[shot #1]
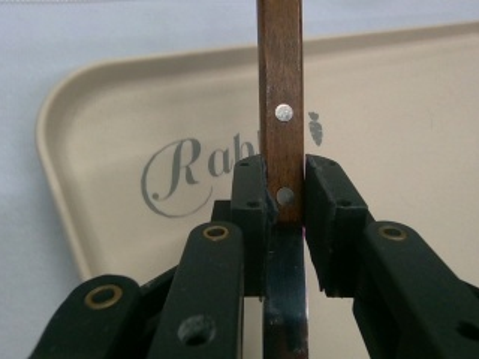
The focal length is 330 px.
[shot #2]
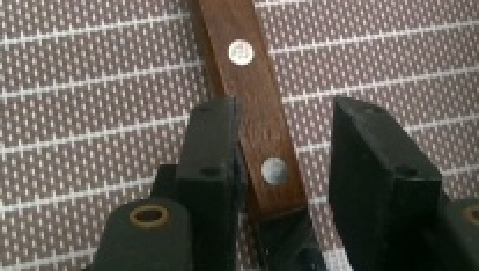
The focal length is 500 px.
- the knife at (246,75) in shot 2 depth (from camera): 0.107 m
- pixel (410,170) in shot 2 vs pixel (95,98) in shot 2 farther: pixel (95,98) in shot 2
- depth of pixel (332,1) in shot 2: 0.133 m
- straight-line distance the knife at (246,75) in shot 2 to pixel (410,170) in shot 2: 0.047 m
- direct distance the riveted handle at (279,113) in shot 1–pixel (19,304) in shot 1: 0.102 m
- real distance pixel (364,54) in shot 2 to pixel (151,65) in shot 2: 0.055 m
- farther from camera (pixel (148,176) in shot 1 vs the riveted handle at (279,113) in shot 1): pixel (148,176) in shot 1
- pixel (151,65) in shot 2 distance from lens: 0.121 m
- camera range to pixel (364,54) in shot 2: 0.131 m
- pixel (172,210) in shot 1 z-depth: 0.130 m
